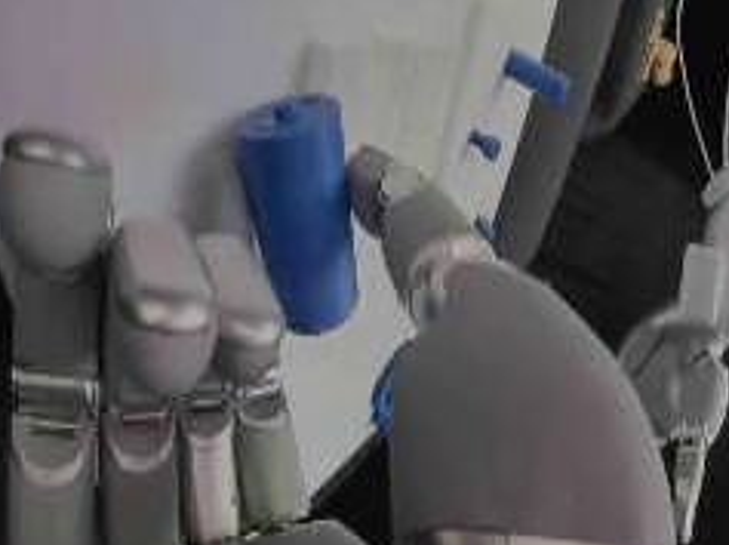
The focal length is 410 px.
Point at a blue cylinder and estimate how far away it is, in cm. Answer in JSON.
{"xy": [290, 152], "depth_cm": 12.8}
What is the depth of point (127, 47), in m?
0.097
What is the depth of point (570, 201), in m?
1.572
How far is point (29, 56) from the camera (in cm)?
7.9
